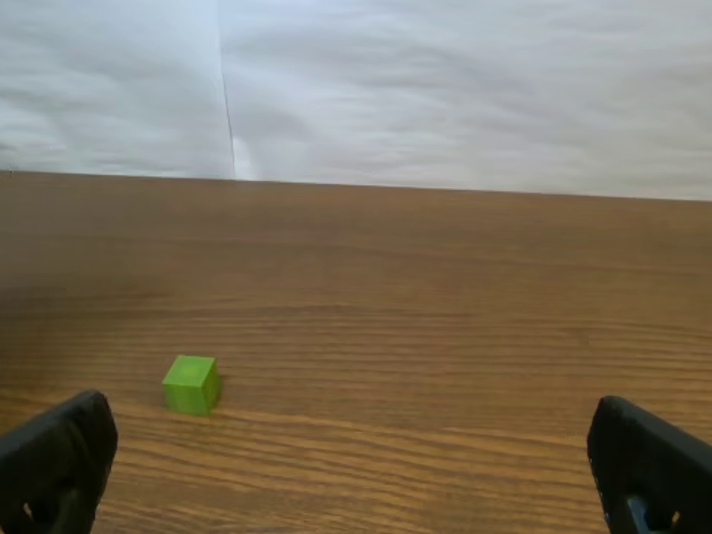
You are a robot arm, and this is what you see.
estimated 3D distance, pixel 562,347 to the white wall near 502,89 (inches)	12.7
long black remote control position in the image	not in view
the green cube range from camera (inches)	11.9
